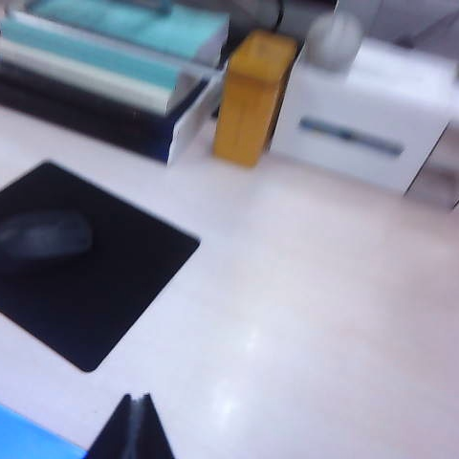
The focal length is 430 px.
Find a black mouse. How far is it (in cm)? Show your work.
Pixel: (33, 241)
Opposite edges: (31, 212), (44, 269)
Span in the image = sqrt((44 - 31)^2 + (269 - 212)^2) = 58 px
Real span: about 5.8 cm
Distance = focal length * real span / span in the image = 430 * 5.8 / 58 = 43.0 cm
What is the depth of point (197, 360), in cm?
36.4
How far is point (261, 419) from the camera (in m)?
0.336
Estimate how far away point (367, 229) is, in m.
0.488
